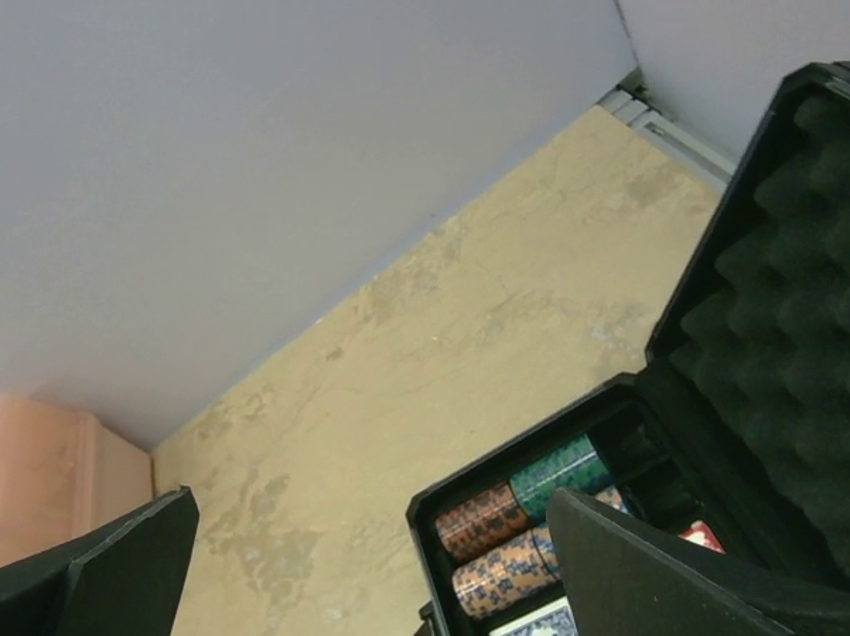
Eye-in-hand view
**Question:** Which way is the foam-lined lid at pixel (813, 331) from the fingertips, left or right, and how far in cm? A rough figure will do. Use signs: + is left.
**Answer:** -24

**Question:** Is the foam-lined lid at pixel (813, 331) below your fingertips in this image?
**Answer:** no

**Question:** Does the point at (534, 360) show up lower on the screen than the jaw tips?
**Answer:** no

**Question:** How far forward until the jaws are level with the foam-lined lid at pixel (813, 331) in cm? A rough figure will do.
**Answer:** 16

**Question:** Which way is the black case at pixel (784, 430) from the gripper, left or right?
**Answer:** right

